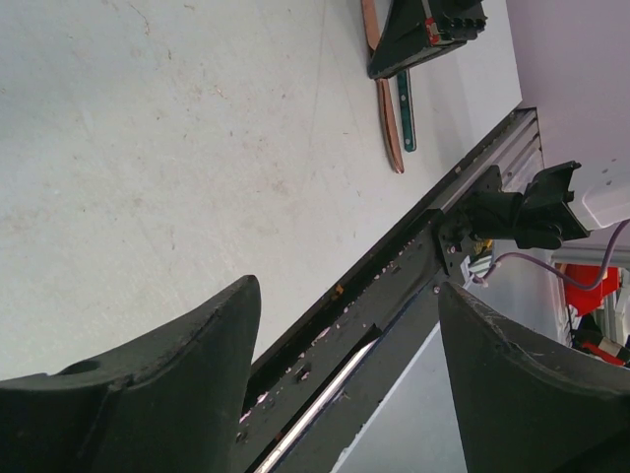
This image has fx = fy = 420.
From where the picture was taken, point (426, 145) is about 49.3 cm away.
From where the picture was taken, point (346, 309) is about 40.2 cm away.
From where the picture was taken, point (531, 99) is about 72.6 cm away.
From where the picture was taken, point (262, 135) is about 33.1 cm away.
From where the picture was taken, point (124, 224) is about 26.4 cm away.
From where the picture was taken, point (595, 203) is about 41.3 cm away.
